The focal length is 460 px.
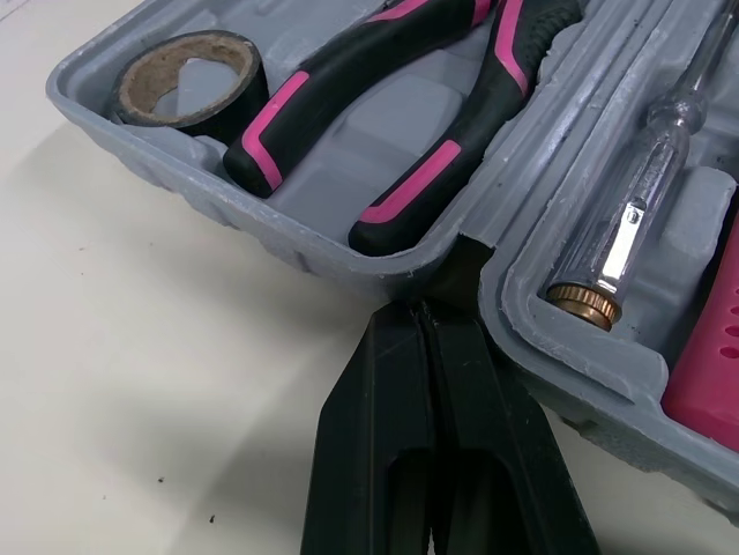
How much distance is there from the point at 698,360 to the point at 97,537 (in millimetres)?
112

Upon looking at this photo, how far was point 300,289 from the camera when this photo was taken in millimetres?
104

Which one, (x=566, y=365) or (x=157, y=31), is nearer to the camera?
(x=566, y=365)

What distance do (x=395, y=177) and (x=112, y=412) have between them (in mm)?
81

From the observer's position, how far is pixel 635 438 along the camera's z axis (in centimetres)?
7.0

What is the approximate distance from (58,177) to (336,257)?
92 millimetres

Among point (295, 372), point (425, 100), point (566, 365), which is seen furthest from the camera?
point (425, 100)

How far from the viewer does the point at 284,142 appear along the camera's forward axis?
0.364 feet

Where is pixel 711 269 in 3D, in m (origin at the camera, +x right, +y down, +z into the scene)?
(0.070, -0.001, 0.092)

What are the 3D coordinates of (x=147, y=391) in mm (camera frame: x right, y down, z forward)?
(-48, 25, 97)

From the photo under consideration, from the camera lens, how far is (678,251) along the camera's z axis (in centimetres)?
9.2

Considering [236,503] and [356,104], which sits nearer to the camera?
[236,503]

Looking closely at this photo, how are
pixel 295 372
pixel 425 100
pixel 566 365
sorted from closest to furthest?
1. pixel 566 365
2. pixel 295 372
3. pixel 425 100

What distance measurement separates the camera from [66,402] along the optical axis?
97 millimetres

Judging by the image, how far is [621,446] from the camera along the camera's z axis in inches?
2.96

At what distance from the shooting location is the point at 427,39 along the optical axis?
13.0 centimetres

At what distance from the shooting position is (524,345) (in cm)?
7.5

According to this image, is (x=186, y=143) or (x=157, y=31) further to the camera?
(x=157, y=31)

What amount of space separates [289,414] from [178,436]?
2.3cm

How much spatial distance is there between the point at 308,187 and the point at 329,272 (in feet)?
0.087

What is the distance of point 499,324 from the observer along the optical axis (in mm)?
77

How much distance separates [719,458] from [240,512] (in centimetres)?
8.0

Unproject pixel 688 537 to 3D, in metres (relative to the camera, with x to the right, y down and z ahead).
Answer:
(0.054, 0.044, 0.076)
